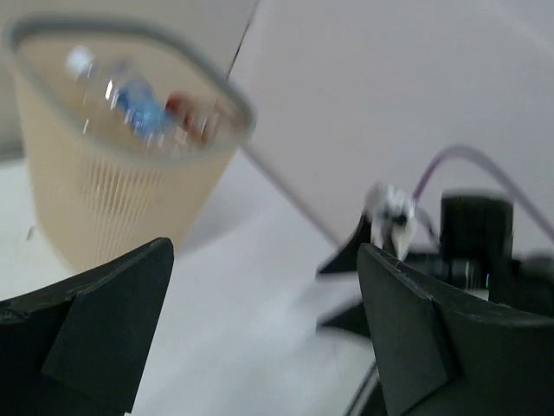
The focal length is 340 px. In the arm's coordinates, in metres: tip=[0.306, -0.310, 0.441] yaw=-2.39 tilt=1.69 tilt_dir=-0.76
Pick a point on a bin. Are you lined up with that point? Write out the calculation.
Bin: pixel (108, 195)
Where the gripper would land if it went straight down: below the picture
Offset right in the picture ≈ -0.100 m
Offset up in the picture ≈ 0.166 m
Picture right, in the arm's axes = (cos(yaw), sin(yaw)) = (cos(-2.39), sin(-2.39)) = (-0.731, -0.683)
Picture up, in the arm's axes = (-sin(yaw), cos(yaw)) = (0.683, -0.731)
Move = offset right · picture right + offset up · picture up = -0.100 · (-0.731, -0.683) + 0.166 · (0.683, -0.731) = (0.186, -0.053) m
Goal = tip + move = (0.306, -0.310) + (0.186, -0.053) = (0.492, -0.363) m
Length of the move = √(0.186² + (-0.053)²) = 0.193 m
Lined up (within 0.02 m)? 0.193 ≥ 0.02, so no
